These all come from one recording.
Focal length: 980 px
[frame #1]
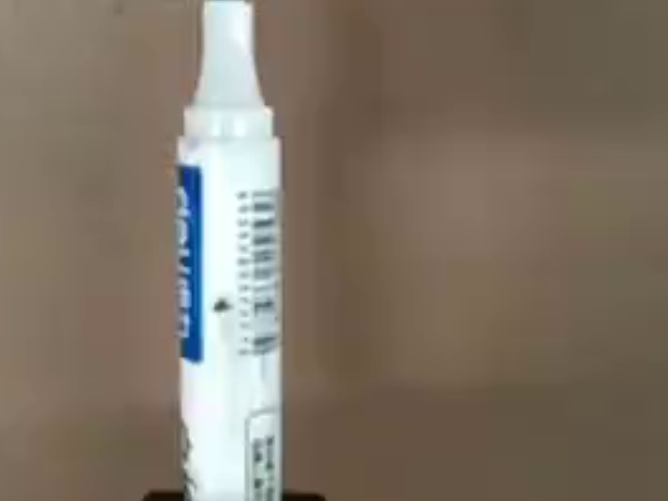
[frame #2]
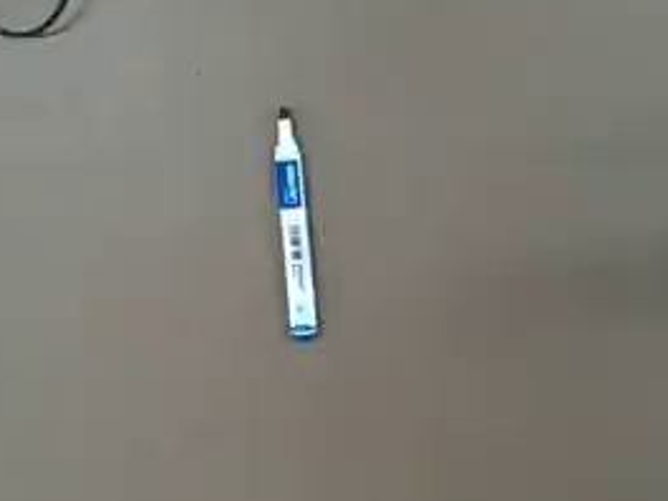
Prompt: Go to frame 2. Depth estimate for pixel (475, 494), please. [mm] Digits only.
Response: 598

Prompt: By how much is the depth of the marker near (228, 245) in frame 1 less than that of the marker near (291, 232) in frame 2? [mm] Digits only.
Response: 440

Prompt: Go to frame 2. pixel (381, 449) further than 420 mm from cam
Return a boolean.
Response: True

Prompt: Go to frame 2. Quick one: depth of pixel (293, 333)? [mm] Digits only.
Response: 581

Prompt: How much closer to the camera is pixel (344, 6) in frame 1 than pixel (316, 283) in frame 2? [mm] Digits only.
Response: 410

